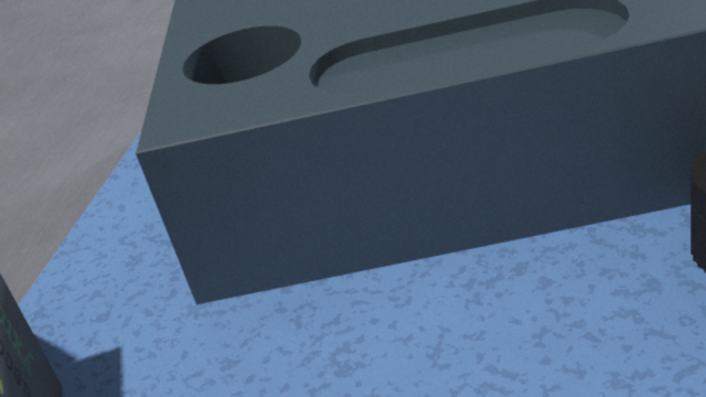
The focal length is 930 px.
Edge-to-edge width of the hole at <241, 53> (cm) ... 4.0
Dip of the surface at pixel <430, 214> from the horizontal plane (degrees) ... 90
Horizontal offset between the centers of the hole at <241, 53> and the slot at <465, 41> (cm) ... 7.4
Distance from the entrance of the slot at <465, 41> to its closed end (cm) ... 0.5
